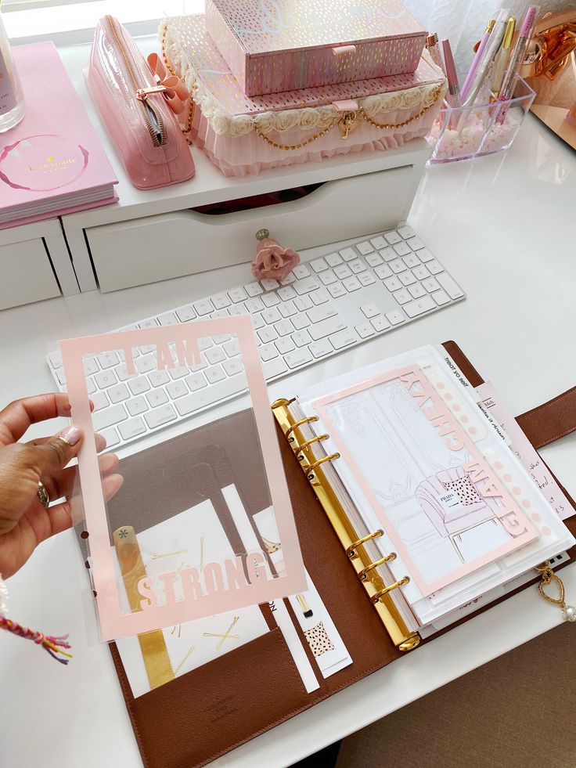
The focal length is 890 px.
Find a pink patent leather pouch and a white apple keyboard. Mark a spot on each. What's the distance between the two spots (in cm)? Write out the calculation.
Pink patent leather pouch: pixel (133, 114), depth ≈ 84.2 cm
White apple keyboard: pixel (279, 323), depth ≈ 90.4 cm
Gap across the image ≈ 23.6 cm
Depth gap = 90.4 - 84.2 = 6.2 cm
Straight-line distance = √(gap across the image² + depth gap²) = √(23.6² + 6.2²) = 24.4 cm
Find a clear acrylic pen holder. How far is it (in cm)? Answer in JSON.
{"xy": [479, 126], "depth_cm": 106.3}
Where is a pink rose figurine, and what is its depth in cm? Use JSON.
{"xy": [273, 260], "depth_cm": 91.2}
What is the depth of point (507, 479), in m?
0.810
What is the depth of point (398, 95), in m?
0.864
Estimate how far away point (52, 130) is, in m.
0.865
